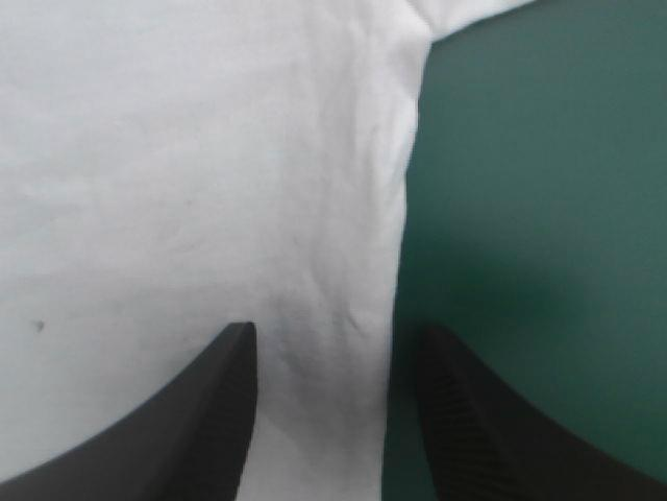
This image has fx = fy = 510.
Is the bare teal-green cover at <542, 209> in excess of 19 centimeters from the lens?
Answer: nope
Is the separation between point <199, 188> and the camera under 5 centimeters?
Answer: nope
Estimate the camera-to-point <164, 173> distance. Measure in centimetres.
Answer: 11.4 centimeters
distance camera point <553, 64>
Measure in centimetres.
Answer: 10.5 centimeters
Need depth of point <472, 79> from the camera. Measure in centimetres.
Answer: 10.6 centimeters
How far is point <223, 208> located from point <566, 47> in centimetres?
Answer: 7.9 centimeters
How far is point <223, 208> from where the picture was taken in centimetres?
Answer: 11.5 centimeters
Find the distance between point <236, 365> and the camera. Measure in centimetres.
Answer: 9.9 centimeters
